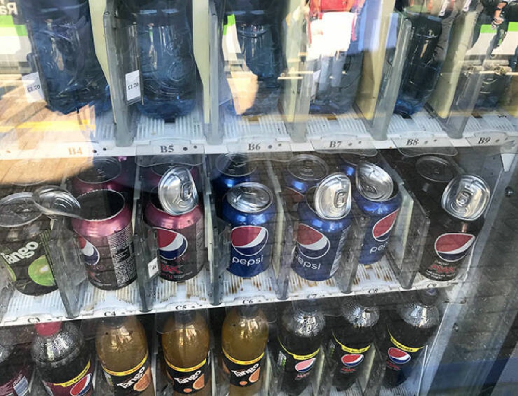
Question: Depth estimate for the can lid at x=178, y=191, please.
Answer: 32.9 inches

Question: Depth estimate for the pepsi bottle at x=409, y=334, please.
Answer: 39.7 inches

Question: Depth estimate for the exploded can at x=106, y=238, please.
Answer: 32.5 inches

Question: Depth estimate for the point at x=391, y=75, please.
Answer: 31.4 inches

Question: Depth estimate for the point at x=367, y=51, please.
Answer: 32.0 inches

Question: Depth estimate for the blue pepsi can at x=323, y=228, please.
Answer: 33.7 inches

